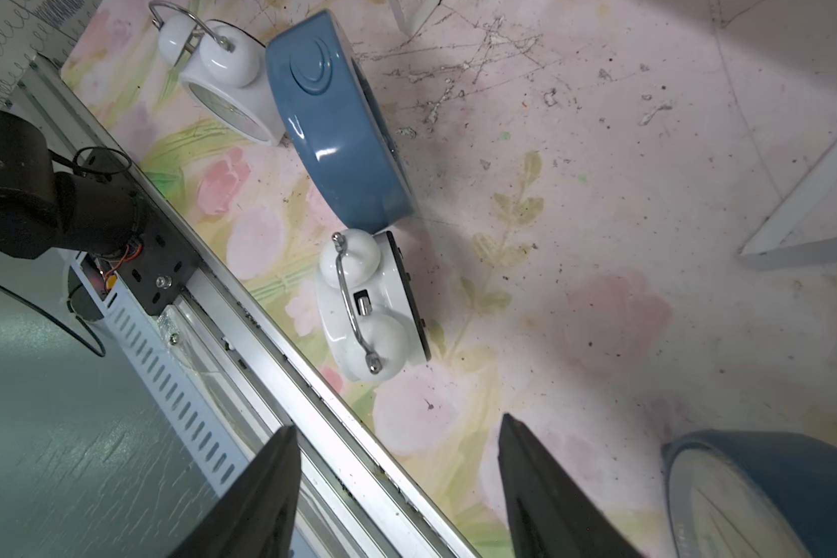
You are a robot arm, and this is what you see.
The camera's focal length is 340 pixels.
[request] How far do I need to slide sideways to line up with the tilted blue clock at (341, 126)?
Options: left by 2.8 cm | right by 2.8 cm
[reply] left by 2.8 cm
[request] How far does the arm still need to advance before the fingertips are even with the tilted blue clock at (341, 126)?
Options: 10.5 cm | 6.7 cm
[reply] 10.5 cm
